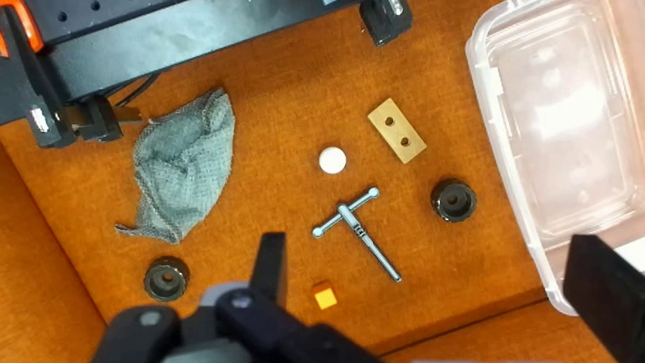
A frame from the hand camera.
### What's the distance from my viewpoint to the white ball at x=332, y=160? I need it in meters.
0.682 m.

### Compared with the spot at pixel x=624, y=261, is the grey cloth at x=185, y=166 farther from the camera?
Yes.

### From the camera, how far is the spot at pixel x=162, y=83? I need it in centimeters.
67.9 cm.

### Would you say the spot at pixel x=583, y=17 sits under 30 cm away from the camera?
No.

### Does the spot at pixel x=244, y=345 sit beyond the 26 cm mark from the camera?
No.

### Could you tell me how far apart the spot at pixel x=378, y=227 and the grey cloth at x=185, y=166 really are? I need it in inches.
11.0 in.

